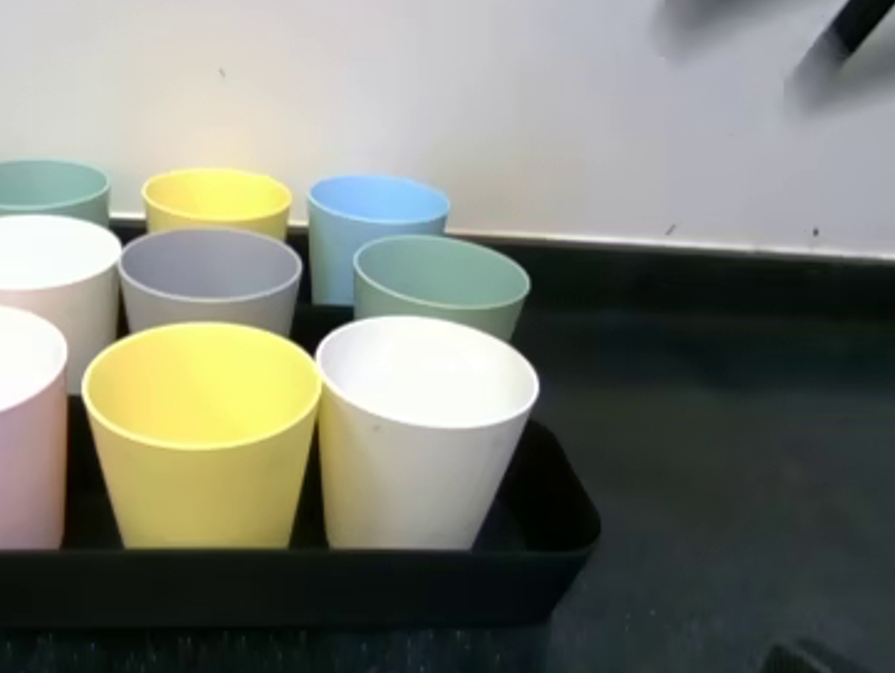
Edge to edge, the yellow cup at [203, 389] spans 3 in.
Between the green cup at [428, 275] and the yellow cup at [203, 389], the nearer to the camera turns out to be the yellow cup.
